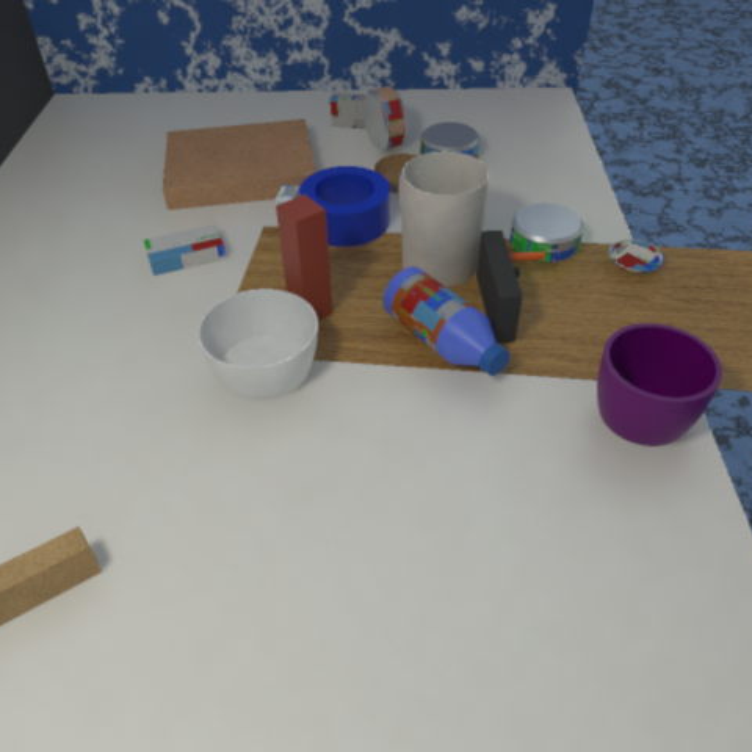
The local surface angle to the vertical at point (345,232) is 0 degrees.
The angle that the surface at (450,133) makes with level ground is 0 degrees.
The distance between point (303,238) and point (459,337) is 18 cm.
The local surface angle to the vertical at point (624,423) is 11 degrees.
